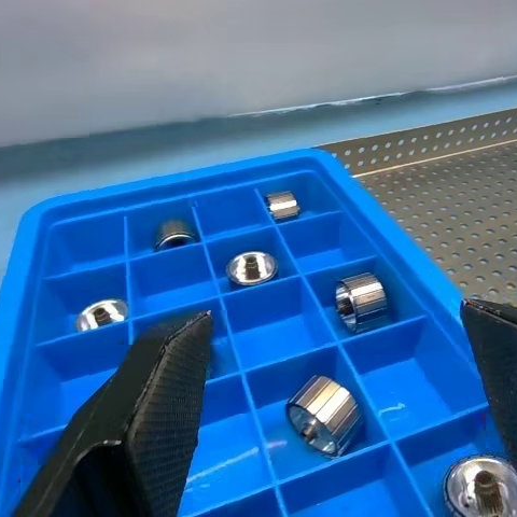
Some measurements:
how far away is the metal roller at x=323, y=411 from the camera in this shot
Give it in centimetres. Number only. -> 19.5
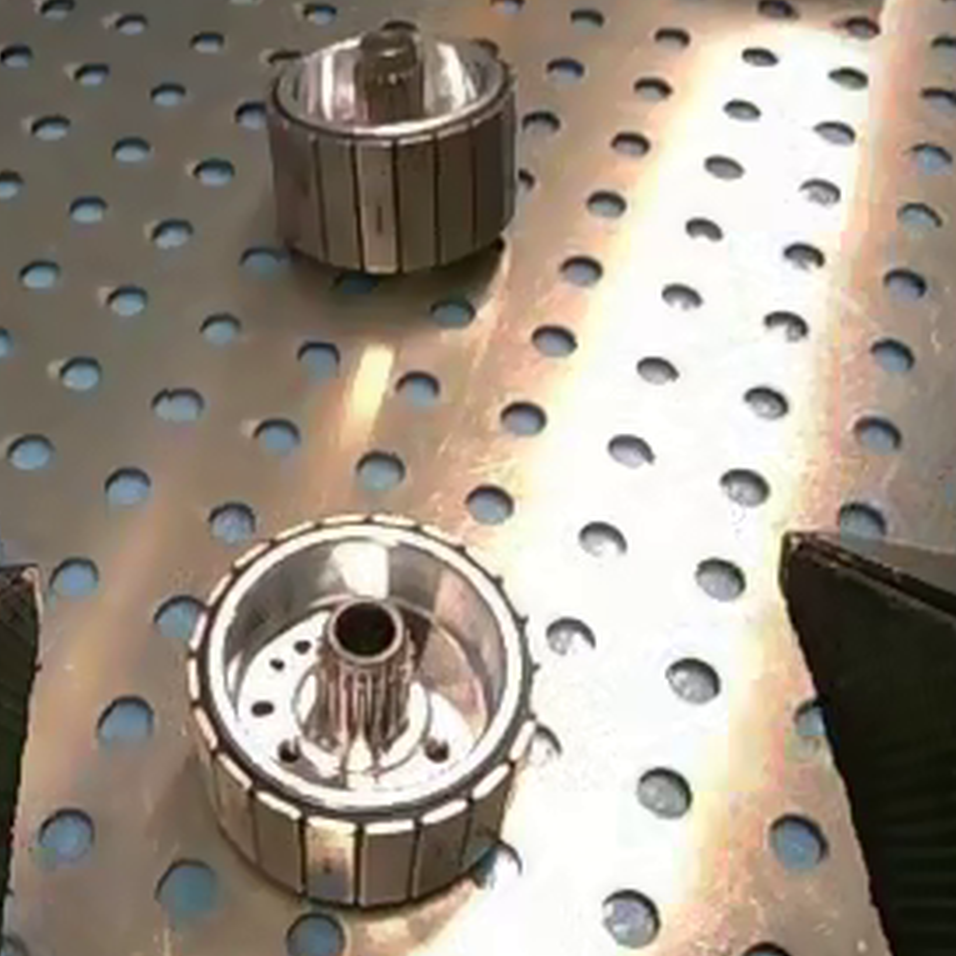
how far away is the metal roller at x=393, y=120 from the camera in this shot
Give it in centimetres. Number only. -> 19.3
